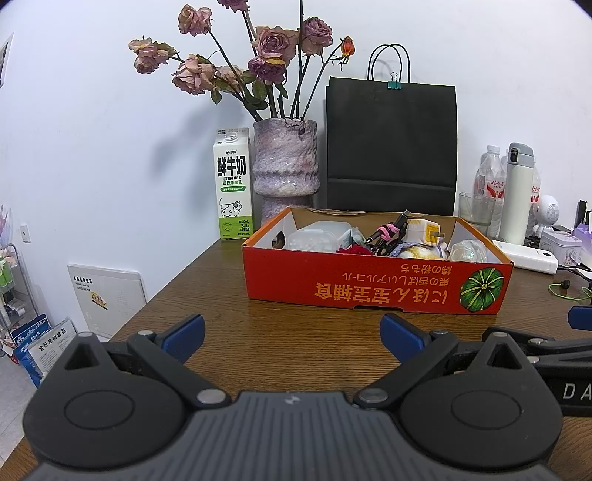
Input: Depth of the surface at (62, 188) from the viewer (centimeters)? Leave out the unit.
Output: 73.3
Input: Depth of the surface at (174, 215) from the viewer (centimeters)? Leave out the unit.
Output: 70.0
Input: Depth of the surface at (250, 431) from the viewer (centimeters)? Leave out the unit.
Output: 4.7
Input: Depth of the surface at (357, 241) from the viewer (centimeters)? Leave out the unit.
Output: 36.1
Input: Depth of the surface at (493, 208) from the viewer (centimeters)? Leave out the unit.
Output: 46.2
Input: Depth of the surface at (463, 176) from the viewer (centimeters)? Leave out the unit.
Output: 56.0
